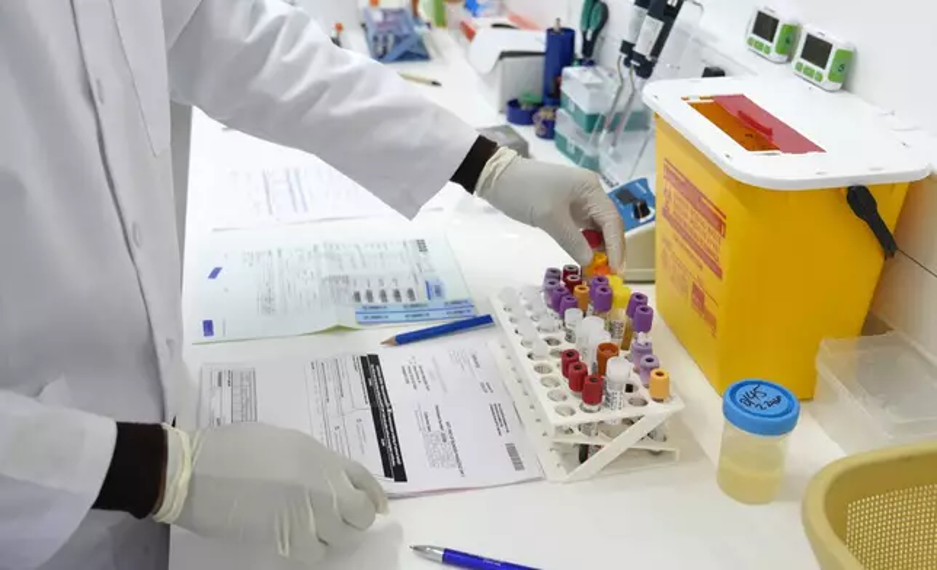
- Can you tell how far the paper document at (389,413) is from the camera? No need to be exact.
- 1.13 metres.
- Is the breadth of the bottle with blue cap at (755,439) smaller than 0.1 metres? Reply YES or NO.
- YES.
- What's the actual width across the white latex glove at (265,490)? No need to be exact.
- 0.08 metres.
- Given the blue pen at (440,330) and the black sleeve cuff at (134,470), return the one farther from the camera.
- The blue pen.
